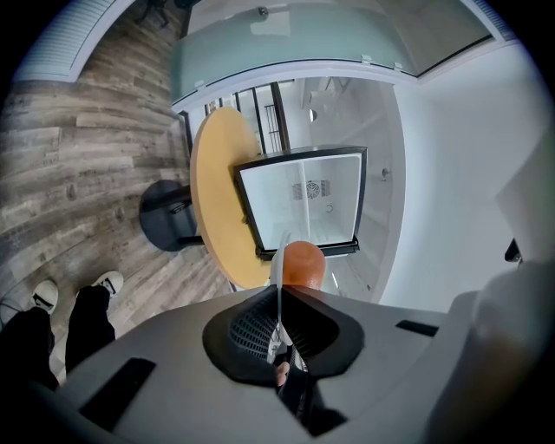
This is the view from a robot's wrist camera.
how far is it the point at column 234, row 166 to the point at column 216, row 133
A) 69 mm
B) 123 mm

B)

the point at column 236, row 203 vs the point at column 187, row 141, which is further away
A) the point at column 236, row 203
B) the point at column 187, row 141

B)

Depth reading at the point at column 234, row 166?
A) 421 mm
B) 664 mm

A)

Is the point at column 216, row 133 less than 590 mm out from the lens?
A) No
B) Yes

B)

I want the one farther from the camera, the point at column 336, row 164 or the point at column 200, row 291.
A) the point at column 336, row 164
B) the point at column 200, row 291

B)

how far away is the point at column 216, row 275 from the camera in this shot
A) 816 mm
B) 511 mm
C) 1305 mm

C)

